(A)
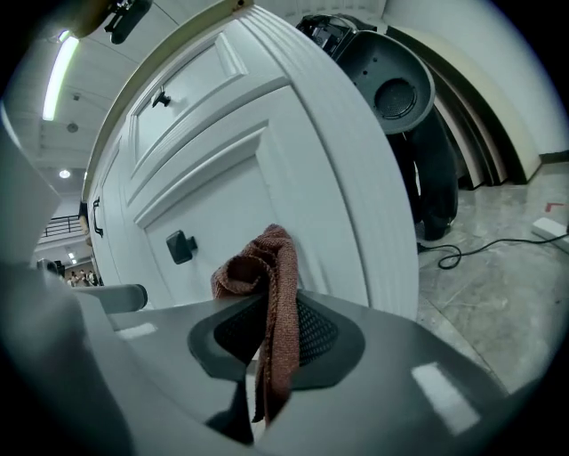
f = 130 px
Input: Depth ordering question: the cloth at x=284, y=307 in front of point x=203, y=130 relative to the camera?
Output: yes
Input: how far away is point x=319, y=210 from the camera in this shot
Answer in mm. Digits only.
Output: 98
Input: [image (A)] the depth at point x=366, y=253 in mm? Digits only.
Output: 95
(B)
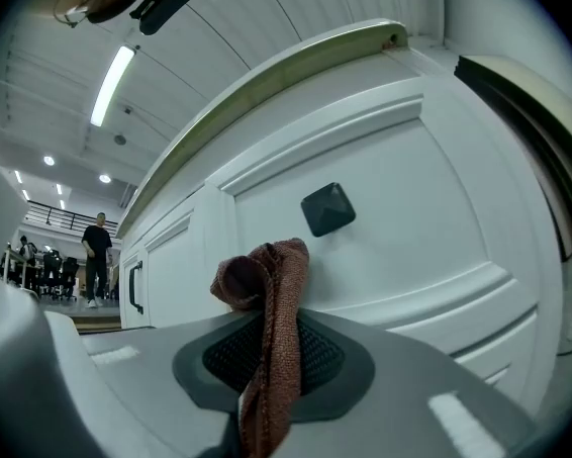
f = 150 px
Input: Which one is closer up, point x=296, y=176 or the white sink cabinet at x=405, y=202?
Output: white sink cabinet at x=405, y=202
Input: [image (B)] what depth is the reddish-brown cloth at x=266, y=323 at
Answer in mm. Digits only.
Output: 84
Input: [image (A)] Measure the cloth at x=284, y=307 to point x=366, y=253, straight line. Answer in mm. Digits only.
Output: 74
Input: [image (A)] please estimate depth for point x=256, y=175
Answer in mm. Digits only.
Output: 106
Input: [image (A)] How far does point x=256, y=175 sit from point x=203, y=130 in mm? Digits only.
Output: 81
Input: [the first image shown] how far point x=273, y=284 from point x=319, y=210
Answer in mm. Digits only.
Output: 63
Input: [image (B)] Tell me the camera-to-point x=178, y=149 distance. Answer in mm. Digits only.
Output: 232
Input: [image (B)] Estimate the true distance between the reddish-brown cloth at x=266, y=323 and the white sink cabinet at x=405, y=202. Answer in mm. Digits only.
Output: 124
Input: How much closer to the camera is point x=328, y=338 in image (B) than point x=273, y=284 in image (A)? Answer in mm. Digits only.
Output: 28
